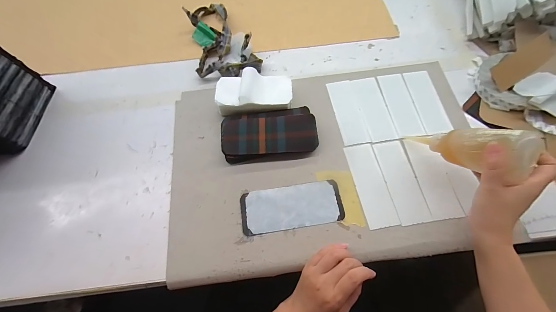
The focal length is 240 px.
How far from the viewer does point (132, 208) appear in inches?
15.88

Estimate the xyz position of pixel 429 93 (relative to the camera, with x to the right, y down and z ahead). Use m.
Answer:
(0.305, -0.126, 0.476)

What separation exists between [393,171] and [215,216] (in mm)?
316

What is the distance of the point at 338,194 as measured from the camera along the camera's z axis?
0.402 meters

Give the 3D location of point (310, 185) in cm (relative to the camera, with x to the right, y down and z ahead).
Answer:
(5.6, 5.2, 41.0)

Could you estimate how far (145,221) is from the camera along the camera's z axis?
39.3 centimetres

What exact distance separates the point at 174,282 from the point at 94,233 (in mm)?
158

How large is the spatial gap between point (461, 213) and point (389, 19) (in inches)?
18.20

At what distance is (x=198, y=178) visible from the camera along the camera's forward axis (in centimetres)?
42.2

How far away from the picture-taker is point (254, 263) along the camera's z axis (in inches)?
14.16

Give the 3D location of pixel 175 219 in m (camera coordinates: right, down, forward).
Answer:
(-0.170, 0.106, 0.394)

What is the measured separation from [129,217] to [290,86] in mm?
369

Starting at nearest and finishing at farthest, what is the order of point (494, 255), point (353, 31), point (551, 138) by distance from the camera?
1. point (494, 255)
2. point (551, 138)
3. point (353, 31)

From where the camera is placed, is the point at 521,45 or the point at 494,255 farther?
the point at 521,45

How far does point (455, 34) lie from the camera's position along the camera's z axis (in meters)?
0.535

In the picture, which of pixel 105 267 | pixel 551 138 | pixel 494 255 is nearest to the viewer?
pixel 494 255

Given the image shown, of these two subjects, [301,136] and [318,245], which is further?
[301,136]

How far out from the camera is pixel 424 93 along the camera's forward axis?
1.567 ft

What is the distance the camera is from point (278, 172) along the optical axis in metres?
0.417

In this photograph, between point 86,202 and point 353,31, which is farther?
point 353,31

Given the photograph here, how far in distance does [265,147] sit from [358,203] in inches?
7.26

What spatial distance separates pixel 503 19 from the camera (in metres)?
0.471

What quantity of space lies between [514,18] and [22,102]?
3.250 feet
